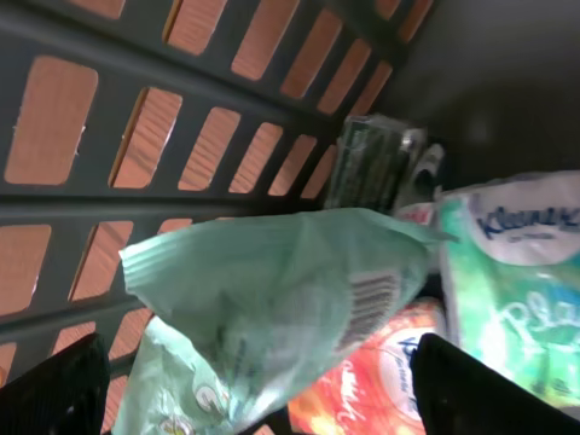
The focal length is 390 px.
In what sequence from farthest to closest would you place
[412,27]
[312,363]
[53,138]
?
1. [412,27]
2. [312,363]
3. [53,138]

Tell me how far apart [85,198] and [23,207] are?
13 mm

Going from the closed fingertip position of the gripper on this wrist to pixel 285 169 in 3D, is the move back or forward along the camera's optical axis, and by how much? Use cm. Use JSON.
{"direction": "forward", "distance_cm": 4.8}

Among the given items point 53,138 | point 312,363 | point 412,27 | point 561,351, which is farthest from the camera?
point 412,27

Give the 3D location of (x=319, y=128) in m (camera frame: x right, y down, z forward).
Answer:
(0.010, -0.032, 0.144)

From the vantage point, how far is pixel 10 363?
9.6 centimetres

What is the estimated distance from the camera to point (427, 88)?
0.540 feet

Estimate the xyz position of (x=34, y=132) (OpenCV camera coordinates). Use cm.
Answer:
(-4.8, -1.6, 6.9)

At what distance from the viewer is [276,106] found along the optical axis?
118mm

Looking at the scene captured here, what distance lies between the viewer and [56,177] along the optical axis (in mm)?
77

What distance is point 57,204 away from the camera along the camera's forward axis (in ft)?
0.266

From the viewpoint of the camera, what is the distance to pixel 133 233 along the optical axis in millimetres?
103

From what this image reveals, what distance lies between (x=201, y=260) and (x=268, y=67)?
0.182 feet

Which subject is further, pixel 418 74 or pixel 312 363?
pixel 418 74

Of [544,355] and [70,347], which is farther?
[544,355]

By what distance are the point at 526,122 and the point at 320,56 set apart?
0.295 feet

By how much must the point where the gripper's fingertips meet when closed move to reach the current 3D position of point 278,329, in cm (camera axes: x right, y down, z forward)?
(0.6, -0.9, -0.6)

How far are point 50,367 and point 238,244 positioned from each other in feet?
0.150

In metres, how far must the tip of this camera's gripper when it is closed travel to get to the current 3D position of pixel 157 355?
0.056

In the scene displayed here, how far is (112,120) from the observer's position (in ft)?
0.263

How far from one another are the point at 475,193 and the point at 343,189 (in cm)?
4.6

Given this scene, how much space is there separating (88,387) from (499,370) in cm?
12.8

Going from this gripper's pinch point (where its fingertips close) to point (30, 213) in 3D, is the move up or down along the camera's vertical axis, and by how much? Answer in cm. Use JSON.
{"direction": "up", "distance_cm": 3.5}

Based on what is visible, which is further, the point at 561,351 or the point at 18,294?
the point at 561,351

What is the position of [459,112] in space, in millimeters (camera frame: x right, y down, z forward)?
(68, -43, 165)

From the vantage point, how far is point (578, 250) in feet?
0.416

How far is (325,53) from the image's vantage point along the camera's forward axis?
0.121 metres
